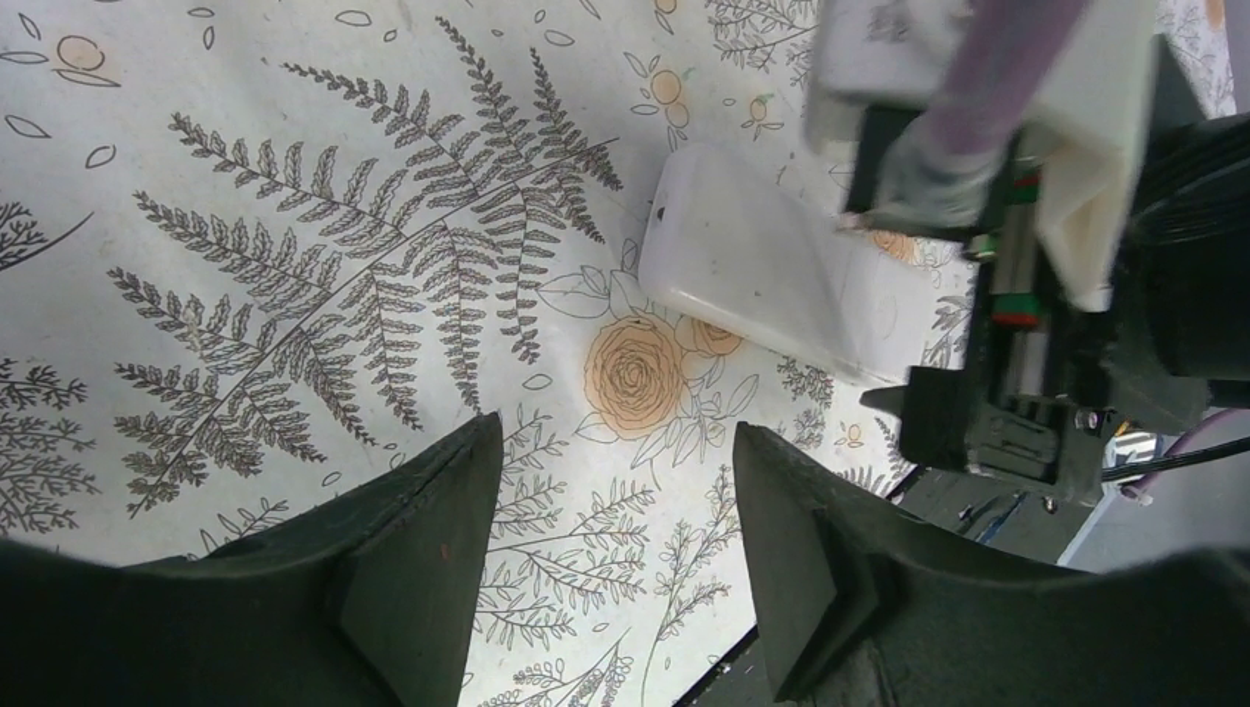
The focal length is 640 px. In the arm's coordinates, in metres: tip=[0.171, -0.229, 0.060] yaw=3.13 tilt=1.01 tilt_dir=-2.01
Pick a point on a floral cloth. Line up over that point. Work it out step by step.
Floral cloth: at (327, 187)
Where the gripper would land: (528, 422)
Offset right in the image ≈ -0.056 m
Offset up in the image ≈ 0.063 m
Image right, in the arm's axes = (cos(yaw), sin(yaw)) = (cos(3.13), sin(3.13)) = (-1.000, 0.012)
Image up, in the arm's axes = (-sin(yaw), cos(yaw)) = (-0.012, -1.000)
Move = offset right × image right + offset up × image up = -0.056 × (-1.000, 0.012) + 0.063 × (-0.012, -1.000) = (0.055, -0.064) m
Target = tip + move = (0.171, -0.229) + (0.055, -0.064) = (0.226, -0.293) m
Distance to move = √(0.055² + (-0.064)²) = 0.084 m
Already lined up (within 0.02 m)? 0.084 ≥ 0.02, so no
